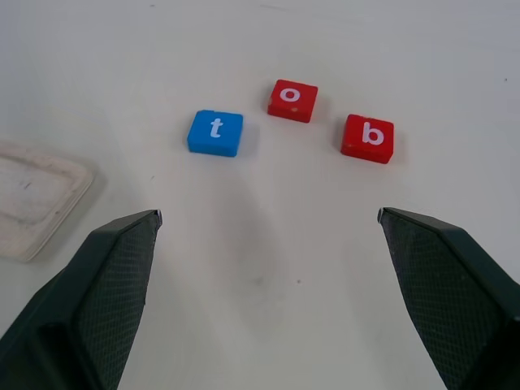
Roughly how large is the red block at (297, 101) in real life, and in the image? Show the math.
True size ≈ 3.1 cm
Edges: (271, 96), (314, 105)
Size in pixels = sqrt((314 - 271)^2 + (105 - 96)^2) = 44 px
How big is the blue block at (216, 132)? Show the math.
True size ≈ 3.3 cm
Edges: (190, 129), (240, 136)
Size in pixels = sqrt((240 - 190)^2 + (136 - 129)^2) = 50 px
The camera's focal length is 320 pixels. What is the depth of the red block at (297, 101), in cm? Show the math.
Distance = focal length * true size / size in pixels = 320 * 3.1 / 44 = 22.5 cm
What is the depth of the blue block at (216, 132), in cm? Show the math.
Distance = focal length * true size / size in pixels = 320 * 3.3 / 50 = 21.1 cm
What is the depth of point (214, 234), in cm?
17.6
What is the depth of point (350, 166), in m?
0.204
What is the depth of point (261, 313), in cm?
15.2
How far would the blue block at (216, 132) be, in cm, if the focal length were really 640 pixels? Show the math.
Distance = focal length * true size / size in pixels = 640 * 3.3 / 50 = 42.2 cm
